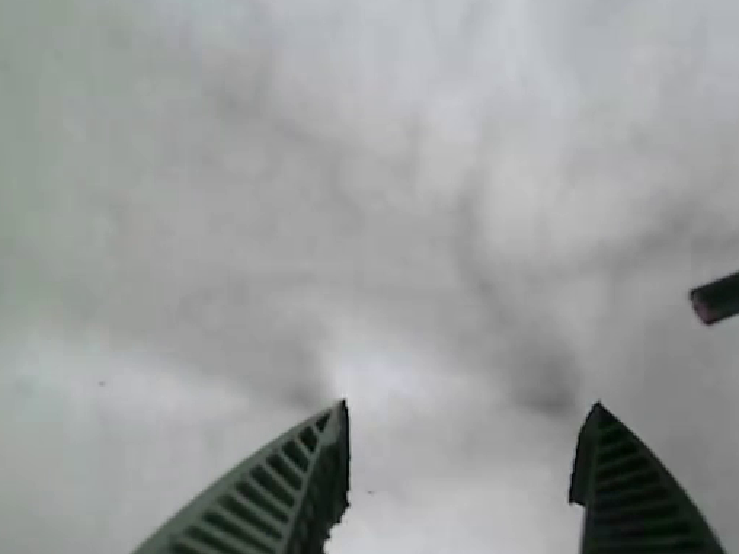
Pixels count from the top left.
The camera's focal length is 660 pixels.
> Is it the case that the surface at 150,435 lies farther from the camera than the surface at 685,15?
Yes.
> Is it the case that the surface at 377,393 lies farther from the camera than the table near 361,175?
Yes.
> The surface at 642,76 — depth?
It's 9.0 cm away.
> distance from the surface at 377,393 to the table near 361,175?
Close to 4.3 cm.
